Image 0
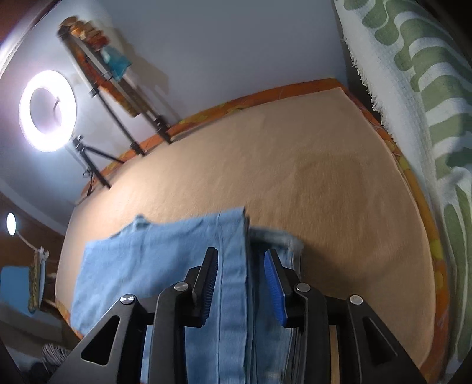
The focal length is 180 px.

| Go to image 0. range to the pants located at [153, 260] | 23 centimetres |
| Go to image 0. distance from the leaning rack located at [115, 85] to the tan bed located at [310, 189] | 45 centimetres |
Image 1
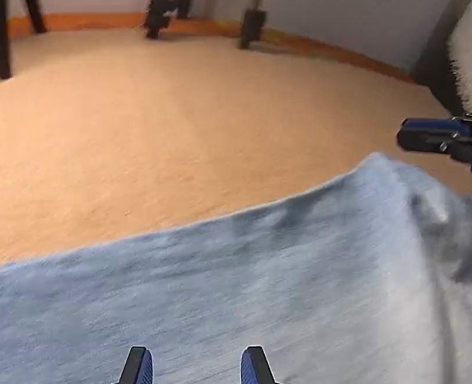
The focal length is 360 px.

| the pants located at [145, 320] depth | 14 centimetres |
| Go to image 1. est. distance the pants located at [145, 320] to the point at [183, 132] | 14 centimetres |
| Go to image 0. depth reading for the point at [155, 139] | 49 centimetres |
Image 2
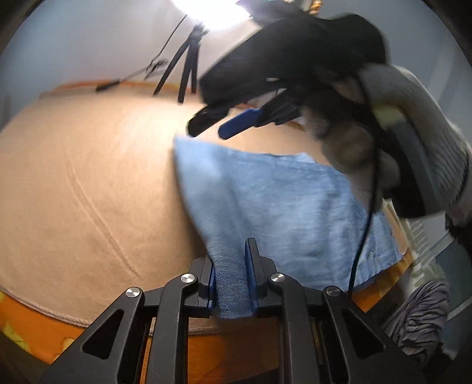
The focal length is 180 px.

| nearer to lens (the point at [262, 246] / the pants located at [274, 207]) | The point at [262, 246] |
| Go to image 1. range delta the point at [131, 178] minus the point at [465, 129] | -5 centimetres |
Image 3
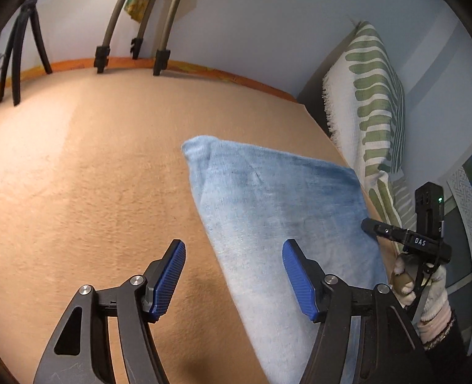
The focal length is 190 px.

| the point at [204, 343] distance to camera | 10 centimetres |
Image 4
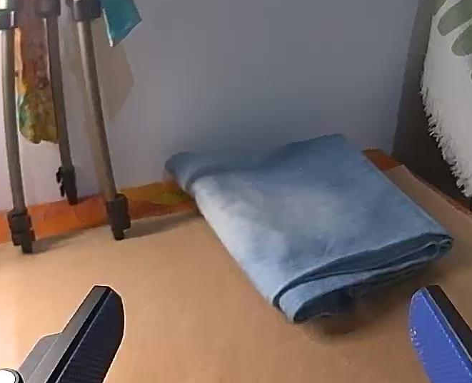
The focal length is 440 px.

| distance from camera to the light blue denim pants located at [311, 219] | 48 centimetres |
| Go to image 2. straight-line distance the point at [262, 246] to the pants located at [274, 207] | 7 centimetres |
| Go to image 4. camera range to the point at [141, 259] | 46 centimetres |
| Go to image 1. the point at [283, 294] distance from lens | 17 centimetres |
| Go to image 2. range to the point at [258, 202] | 23 centimetres |
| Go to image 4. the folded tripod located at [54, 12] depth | 37 centimetres |
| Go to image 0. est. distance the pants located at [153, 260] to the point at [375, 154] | 36 centimetres |
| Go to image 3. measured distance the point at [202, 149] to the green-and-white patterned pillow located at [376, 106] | 53 centimetres |
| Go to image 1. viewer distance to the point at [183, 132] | 24 centimetres |
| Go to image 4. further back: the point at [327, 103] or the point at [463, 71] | The point at [327, 103] |
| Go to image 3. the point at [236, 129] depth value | 27 centimetres |
